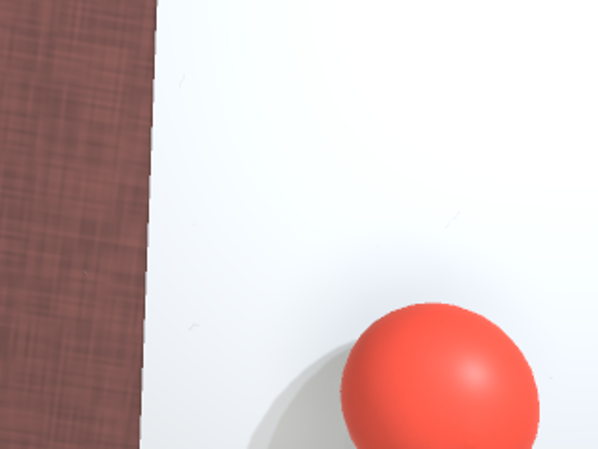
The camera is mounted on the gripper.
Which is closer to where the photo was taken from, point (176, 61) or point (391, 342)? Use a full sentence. Looking at point (176, 61) and point (391, 342), what sits nearer the lens is point (391, 342).
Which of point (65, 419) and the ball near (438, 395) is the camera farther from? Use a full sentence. Between point (65, 419) and the ball near (438, 395), the greater distance from the camera belongs to point (65, 419).
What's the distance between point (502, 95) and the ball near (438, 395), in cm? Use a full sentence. The distance of point (502, 95) from the ball near (438, 395) is about 13.0 cm.
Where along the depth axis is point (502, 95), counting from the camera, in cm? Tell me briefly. Looking through the camera, point (502, 95) is about 19.3 cm away.
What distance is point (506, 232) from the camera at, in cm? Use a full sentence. The distance between the camera and point (506, 232) comes out to 19.1 cm.
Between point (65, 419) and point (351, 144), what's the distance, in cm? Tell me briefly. distance from point (65, 419) to point (351, 144) is roughly 17.1 cm
